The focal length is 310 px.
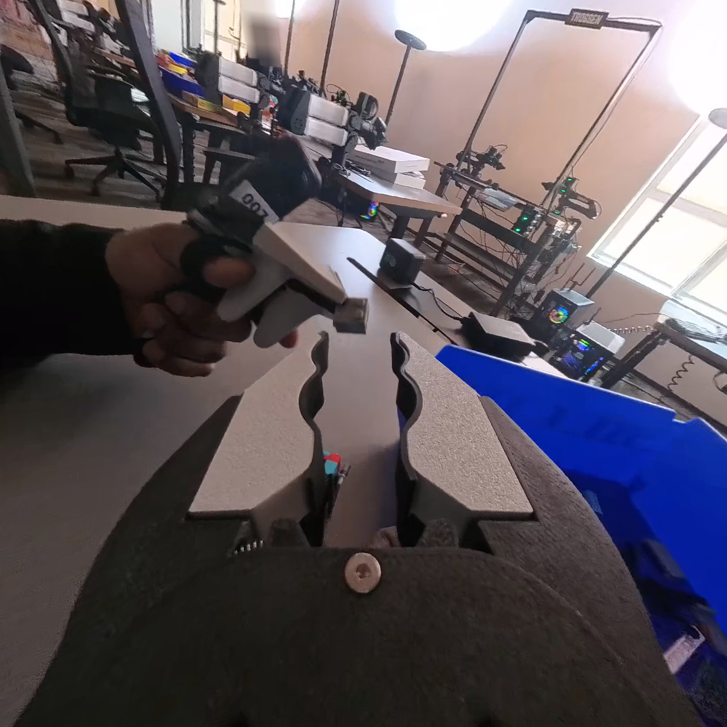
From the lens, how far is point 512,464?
0.245ft

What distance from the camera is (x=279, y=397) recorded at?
93 millimetres

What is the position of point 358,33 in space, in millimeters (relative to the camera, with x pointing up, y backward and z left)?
(4259, -3937, 61)

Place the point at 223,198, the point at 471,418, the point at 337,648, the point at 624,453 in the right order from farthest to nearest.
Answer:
the point at 624,453 > the point at 223,198 > the point at 471,418 > the point at 337,648

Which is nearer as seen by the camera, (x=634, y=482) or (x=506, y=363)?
(x=506, y=363)

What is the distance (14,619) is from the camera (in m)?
0.138

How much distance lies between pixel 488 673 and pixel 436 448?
0.042 m

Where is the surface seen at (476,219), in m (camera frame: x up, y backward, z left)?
(1.521, -3.212, -1.190)

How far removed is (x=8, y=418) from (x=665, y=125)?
4.153 meters

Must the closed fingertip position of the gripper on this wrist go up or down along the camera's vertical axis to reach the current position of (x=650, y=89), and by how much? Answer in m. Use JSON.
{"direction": "up", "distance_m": 2.268}

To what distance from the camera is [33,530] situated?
6.39 inches

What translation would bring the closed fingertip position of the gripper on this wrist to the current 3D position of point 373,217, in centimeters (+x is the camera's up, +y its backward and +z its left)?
(183.9, -372.0, -12.4)

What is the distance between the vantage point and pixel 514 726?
0.122 feet

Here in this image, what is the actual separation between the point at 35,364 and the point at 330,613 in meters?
0.312

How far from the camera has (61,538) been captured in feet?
0.536

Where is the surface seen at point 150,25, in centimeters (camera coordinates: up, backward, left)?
(472.1, -426.1, 298.0)

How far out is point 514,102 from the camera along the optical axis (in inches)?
122.43

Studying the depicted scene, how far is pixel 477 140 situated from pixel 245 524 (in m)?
4.393

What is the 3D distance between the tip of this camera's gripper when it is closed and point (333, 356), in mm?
206

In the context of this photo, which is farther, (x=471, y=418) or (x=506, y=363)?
(x=506, y=363)

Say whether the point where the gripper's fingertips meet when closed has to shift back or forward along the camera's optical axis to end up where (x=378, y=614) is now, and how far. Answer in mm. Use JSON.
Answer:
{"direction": "back", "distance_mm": 107}

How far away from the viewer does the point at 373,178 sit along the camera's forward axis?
4.735 ft

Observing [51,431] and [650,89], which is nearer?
[51,431]

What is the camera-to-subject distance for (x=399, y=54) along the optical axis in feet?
12.189

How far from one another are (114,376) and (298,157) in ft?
0.751

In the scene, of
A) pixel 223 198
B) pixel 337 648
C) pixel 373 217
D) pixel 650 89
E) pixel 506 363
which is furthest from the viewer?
pixel 373 217

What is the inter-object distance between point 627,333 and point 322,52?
4.851 metres
